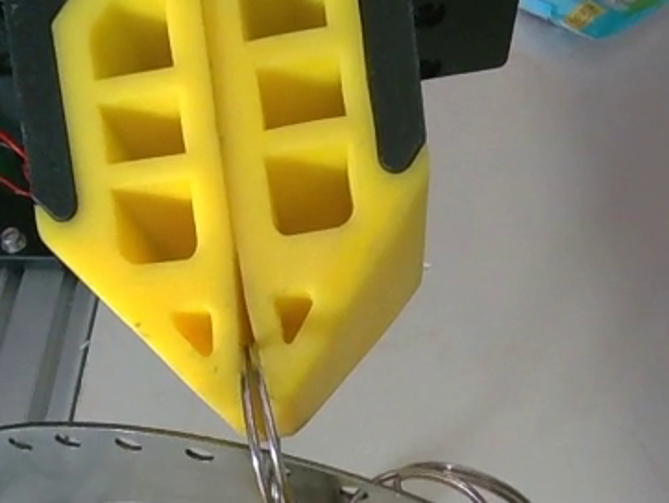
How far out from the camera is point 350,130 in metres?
0.09

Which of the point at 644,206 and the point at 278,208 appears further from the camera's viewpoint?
the point at 644,206

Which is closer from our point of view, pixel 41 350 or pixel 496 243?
pixel 41 350

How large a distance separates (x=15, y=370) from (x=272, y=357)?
28.1cm

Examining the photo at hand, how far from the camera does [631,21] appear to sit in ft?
1.55

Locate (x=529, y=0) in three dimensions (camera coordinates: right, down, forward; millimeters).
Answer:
(122, -157, 486)

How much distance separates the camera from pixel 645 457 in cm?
30.8

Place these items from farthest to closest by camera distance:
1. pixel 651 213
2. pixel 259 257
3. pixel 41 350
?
pixel 651 213
pixel 41 350
pixel 259 257

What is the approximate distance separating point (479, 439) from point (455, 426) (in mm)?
11

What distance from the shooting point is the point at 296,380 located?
0.09 metres

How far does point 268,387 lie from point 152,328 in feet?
0.05

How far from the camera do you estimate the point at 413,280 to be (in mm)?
105

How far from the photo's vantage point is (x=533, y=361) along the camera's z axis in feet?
1.11

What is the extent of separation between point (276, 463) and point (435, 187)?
0.32 m

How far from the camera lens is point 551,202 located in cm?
39.9

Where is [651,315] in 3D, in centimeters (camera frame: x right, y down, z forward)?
(15.0, 3.1, 35.4)

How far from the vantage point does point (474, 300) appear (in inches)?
14.10
